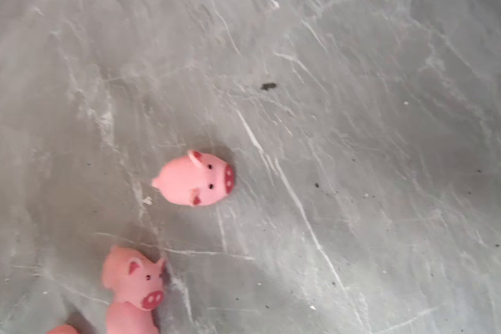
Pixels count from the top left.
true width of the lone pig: 3.1cm
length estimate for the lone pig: 4.8cm
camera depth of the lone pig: 22.1cm
